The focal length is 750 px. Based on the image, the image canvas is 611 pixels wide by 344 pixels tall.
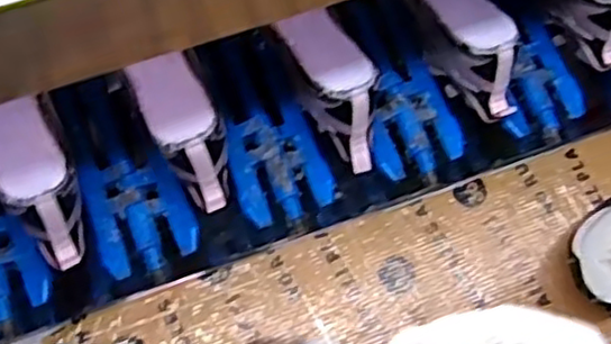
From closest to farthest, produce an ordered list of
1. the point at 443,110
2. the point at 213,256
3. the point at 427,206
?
the point at 427,206, the point at 443,110, the point at 213,256

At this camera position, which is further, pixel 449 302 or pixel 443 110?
pixel 443 110

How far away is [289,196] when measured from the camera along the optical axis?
0.717 metres

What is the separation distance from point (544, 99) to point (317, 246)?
0.955 feet

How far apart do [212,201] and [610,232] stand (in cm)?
35.8

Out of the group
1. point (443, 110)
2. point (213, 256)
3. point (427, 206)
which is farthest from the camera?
point (213, 256)

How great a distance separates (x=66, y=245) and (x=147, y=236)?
0.077m

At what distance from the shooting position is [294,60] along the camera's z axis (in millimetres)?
695

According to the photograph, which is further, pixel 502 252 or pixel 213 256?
pixel 213 256

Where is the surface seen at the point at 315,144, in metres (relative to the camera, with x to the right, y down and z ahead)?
(0.009, -0.026, 0.734)

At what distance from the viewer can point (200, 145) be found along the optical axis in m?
0.633

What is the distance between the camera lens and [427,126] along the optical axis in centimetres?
76.2

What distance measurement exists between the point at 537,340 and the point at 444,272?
335 mm

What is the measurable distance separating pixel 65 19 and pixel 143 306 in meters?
0.269

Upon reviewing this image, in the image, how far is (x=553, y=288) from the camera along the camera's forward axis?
0.674 meters

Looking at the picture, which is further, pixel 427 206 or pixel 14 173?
pixel 427 206

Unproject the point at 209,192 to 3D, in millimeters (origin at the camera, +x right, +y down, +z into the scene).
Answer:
(-85, 19, 670)

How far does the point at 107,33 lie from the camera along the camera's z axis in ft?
2.342

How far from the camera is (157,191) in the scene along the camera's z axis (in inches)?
28.23

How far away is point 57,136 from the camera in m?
0.655

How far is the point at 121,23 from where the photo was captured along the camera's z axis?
28.29 inches

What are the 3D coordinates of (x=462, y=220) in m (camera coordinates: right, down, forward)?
(0.145, 0.046, 0.689)

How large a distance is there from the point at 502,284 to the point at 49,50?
458 mm
